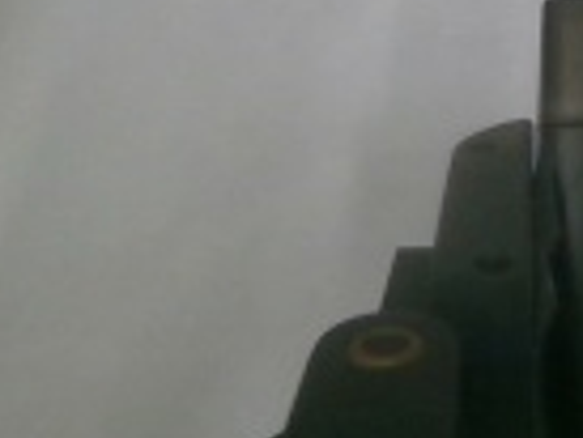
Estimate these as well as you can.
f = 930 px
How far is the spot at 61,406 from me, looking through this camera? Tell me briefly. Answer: Roughly 140 millimeters from the viewpoint.
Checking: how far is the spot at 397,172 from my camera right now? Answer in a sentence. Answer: The spot at 397,172 sits about 142 millimeters away.
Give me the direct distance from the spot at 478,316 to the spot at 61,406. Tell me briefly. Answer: ~82 millimeters
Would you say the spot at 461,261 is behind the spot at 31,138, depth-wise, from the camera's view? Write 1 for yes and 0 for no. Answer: 0
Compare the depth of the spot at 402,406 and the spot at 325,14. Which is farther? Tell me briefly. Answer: The spot at 325,14, by depth.
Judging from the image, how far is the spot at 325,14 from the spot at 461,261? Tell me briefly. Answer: Somewhere around 82 millimeters.
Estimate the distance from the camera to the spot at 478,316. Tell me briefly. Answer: 73 millimeters from the camera.
